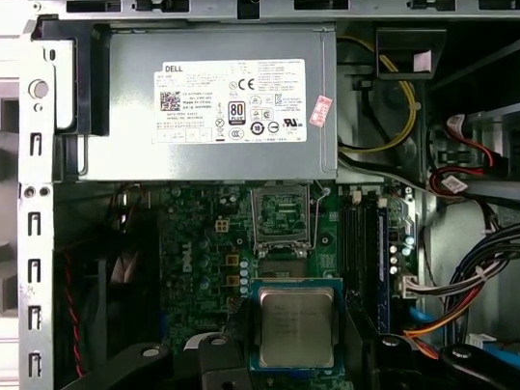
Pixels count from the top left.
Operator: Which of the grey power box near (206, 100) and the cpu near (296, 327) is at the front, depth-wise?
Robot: The cpu
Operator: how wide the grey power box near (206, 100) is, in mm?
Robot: 79 mm
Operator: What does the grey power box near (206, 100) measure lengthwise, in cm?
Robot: 11.5 cm
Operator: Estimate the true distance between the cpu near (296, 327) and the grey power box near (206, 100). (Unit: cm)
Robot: 11.6 cm
